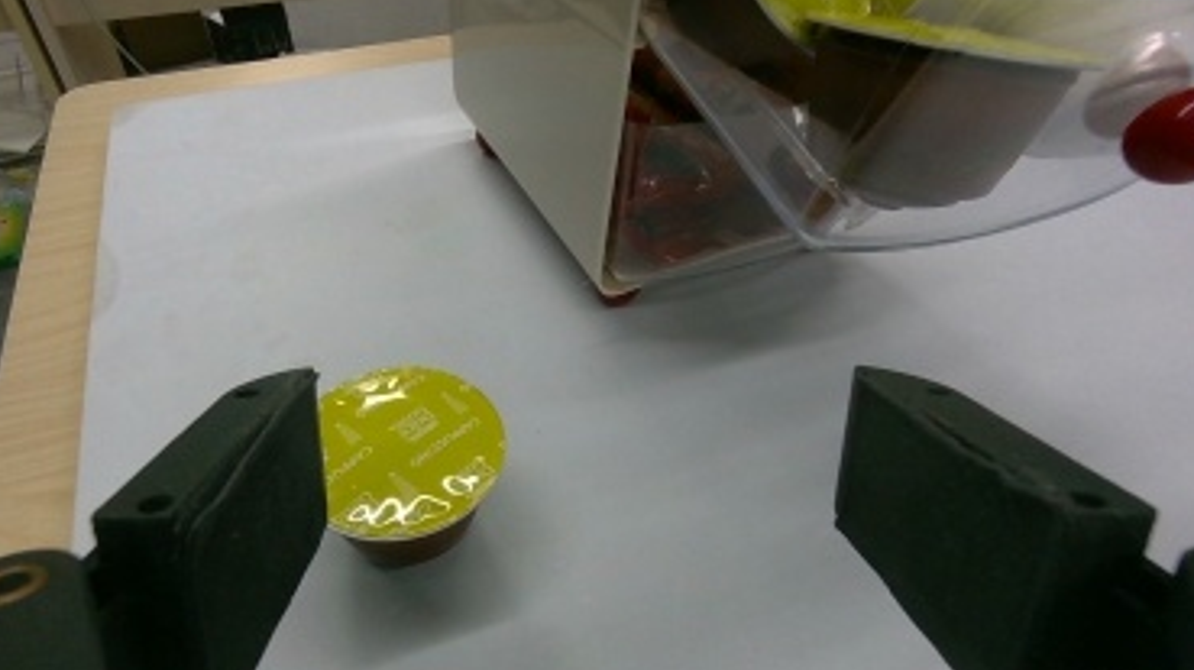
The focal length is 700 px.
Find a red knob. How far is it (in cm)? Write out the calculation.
Location: (1169, 137)
Endpoints: (1168, 95), (1168, 182)
Apparent span = 182 − 95 = 87 px
Actual span ≈ 1.6 cm
Depth = focal length × actual span / apparent span = 700 × 1.6 / 87 = 12.9 cm
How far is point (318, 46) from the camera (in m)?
2.022
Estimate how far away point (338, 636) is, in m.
0.175
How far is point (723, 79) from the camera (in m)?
0.168
